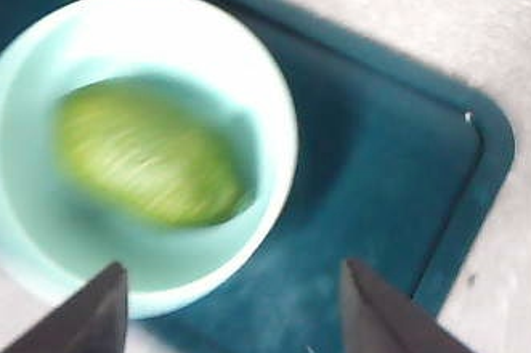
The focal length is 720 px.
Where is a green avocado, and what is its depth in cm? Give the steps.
Location: (149, 153)
Edges: (59, 108), (236, 209)
Apparent size = √((236 − 59)² + (209 − 108)²) = 204 px
Physical size ≈ 8.0 cm
Depth = focal length × physical size / apparent size = 720 × 8.0 / 204 = 28.2 cm
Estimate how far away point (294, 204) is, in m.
0.313
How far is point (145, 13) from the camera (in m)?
0.285
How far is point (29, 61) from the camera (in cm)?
28.2
